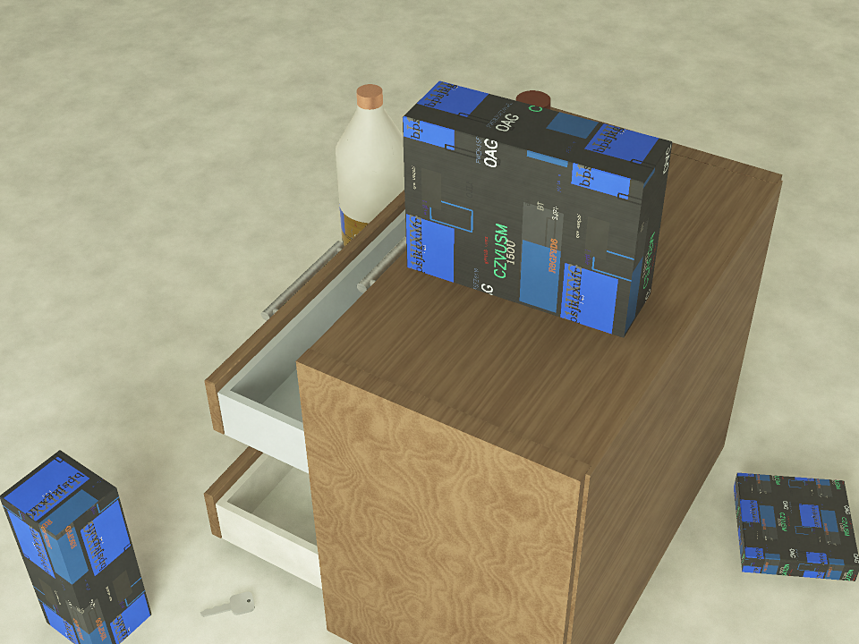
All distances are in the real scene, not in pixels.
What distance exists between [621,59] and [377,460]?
126.1 cm

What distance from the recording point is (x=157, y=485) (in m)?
1.352

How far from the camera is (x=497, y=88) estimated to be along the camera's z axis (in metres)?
1.984

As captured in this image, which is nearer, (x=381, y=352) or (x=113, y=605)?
(x=381, y=352)

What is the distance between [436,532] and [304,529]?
0.311 metres

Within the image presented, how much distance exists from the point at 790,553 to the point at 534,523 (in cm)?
43.8

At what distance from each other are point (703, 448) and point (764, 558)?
0.414ft

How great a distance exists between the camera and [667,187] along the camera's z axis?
3.725 feet

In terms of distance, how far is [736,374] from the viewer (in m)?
1.291

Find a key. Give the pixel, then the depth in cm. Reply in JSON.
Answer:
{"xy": [234, 605], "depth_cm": 122.6}

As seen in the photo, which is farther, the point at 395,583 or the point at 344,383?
the point at 395,583

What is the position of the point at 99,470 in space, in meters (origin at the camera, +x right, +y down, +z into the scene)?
(-0.373, 0.169, 1.369)

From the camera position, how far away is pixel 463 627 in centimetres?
106.6

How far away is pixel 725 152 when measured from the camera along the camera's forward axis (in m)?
1.837

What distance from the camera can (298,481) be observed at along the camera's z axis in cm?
132.6

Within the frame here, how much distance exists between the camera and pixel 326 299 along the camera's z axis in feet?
3.972

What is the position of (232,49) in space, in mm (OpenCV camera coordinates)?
(-342, -472, 2092)

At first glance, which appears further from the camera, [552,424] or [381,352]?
[381,352]
